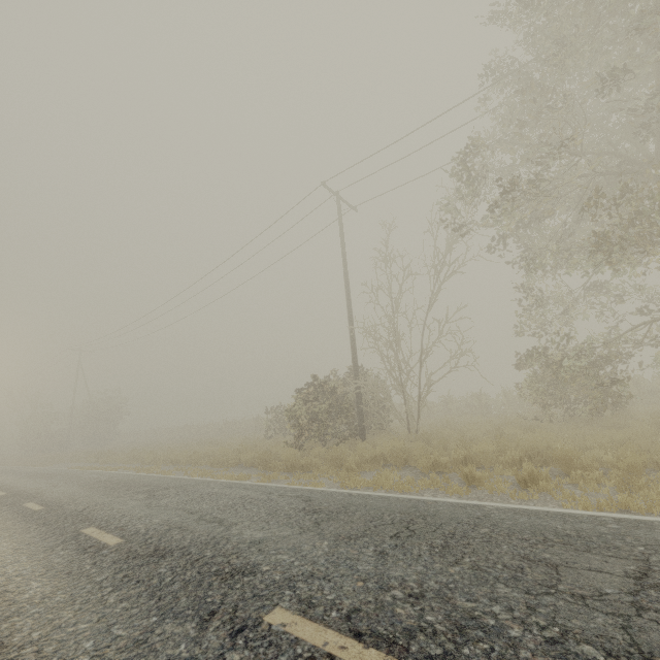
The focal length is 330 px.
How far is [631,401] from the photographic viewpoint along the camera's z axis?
14492mm

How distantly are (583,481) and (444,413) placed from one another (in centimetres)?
1602

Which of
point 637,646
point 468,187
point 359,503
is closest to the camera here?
point 637,646

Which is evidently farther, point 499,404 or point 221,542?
point 499,404

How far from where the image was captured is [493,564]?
10.1 feet

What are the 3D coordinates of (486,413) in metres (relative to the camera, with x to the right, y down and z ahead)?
(8.89, 4.72, 18.78)

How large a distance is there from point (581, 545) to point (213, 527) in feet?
15.5

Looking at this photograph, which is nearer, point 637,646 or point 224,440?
point 637,646

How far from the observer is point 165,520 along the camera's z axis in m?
5.75

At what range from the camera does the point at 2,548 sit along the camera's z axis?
5.31 meters

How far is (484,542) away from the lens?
3.58 meters

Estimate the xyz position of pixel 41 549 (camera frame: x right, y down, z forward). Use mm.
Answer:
(-4384, 3333, 5020)

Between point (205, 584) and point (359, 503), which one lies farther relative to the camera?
point (359, 503)

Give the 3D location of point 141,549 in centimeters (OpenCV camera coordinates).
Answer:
(-256, 298, 449)

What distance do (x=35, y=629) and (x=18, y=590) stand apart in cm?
126

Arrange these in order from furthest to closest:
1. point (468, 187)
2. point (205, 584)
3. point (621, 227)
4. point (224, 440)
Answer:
point (224, 440)
point (468, 187)
point (621, 227)
point (205, 584)

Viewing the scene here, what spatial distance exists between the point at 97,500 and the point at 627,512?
1054cm

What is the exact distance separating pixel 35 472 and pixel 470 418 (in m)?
23.0

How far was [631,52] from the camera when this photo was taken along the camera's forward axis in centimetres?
880

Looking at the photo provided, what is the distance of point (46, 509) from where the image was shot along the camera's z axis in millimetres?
7691

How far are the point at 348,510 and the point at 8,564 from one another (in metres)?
4.79

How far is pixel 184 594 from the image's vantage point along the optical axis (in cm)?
318

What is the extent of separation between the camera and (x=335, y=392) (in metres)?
13.8
